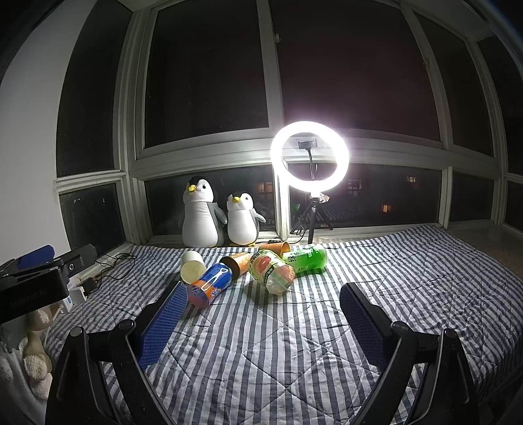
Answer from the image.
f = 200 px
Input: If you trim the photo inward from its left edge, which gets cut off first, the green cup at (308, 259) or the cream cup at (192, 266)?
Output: the cream cup
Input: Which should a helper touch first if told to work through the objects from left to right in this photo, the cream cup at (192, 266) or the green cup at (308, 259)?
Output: the cream cup
